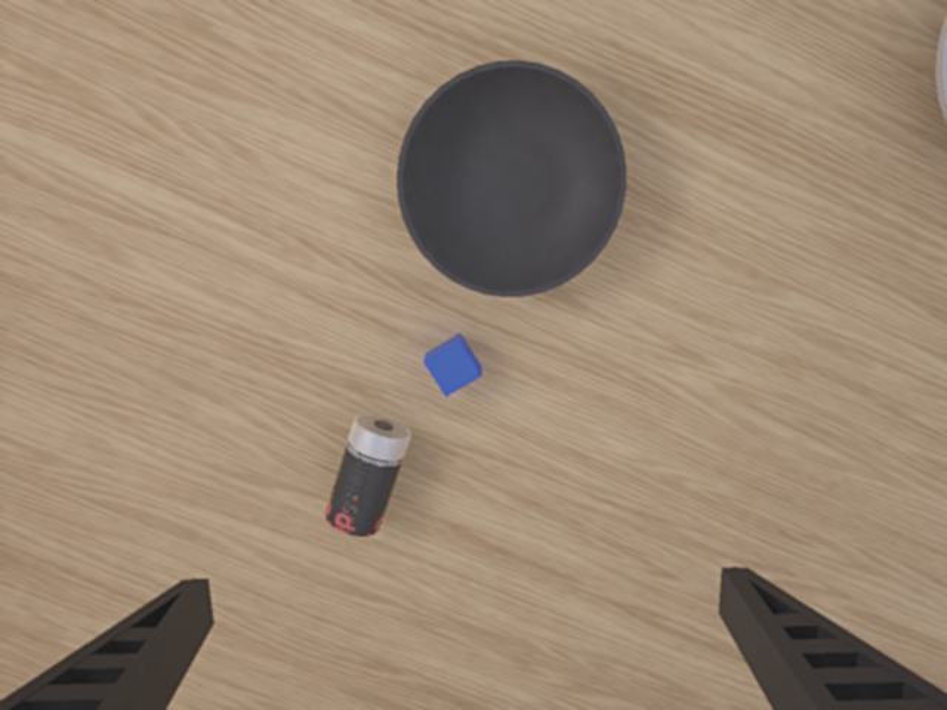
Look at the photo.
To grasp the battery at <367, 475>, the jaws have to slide left.
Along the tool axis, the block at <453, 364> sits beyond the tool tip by 24.8 cm.
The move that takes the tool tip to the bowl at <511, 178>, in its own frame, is 2.3 cm to the right, 7.7 cm up and 26.9 cm forward.
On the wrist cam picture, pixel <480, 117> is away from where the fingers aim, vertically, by 10.7 cm up.
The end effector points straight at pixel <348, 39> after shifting 6.2 cm to the left and 14.7 cm up.
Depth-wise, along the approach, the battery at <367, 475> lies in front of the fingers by 23.7 cm.
